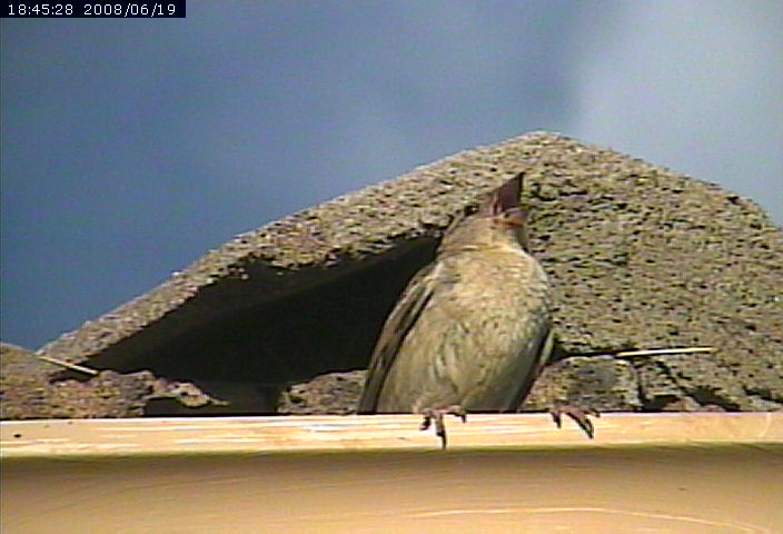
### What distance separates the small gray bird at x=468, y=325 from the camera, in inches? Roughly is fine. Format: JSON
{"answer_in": 27}

